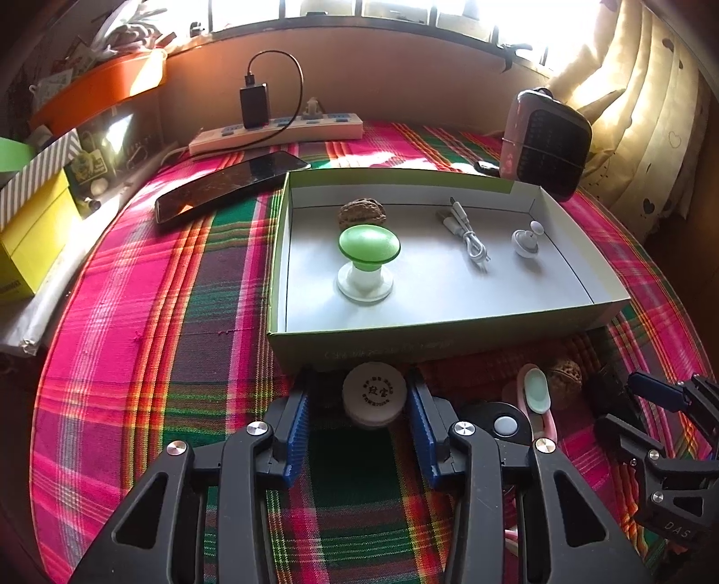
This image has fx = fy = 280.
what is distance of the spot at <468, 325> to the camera 111 mm
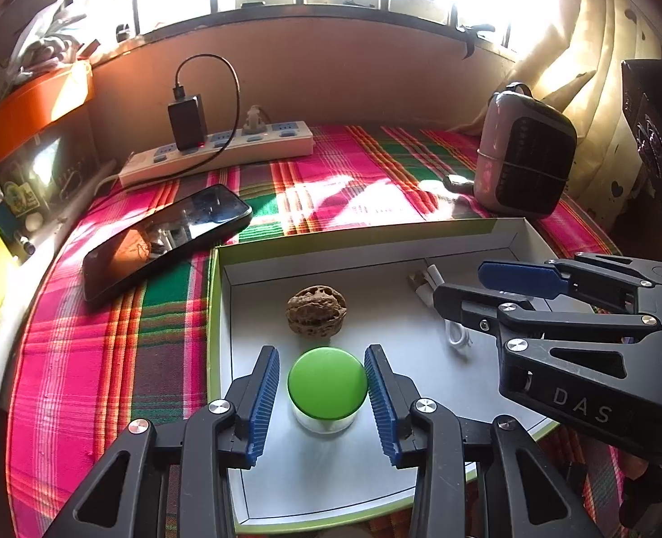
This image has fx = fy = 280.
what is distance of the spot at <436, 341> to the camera 154 mm
